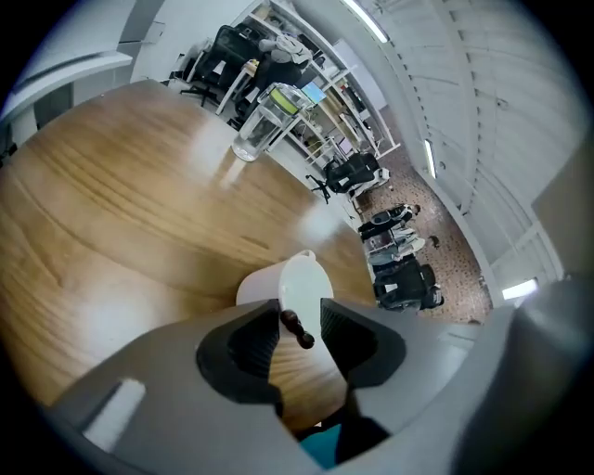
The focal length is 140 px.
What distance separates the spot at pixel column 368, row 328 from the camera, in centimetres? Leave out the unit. 5.2
